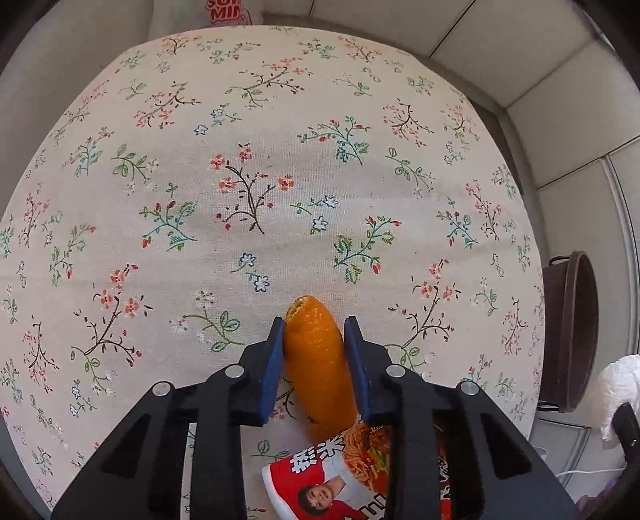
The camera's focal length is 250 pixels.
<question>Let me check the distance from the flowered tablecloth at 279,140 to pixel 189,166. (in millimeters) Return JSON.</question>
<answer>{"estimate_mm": 60}</answer>
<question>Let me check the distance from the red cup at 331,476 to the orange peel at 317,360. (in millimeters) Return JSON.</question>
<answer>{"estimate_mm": 54}</answer>
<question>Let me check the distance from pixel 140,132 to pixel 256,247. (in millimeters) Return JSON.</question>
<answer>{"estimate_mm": 128}</answer>
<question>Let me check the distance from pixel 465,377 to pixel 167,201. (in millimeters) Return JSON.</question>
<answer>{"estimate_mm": 238}</answer>
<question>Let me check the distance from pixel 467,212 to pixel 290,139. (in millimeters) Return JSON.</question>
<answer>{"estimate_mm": 151}</answer>
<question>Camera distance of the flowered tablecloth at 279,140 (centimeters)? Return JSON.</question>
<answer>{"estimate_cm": 14.6}</answer>
